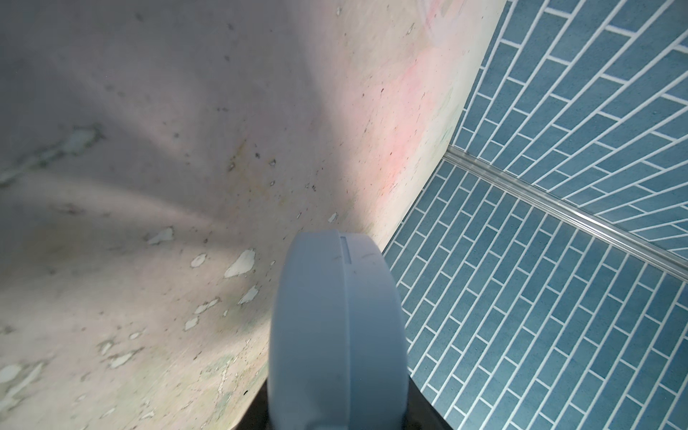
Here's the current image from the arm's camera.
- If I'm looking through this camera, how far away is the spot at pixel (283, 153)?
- 11.5 cm.
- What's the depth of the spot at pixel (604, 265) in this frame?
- 62.2 cm.
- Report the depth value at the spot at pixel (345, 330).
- 7.3 cm.
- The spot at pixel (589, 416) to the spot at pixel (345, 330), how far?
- 88.2 cm.
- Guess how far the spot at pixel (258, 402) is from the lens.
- 7.3 cm.
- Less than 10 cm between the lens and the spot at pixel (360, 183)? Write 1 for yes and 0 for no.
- 0
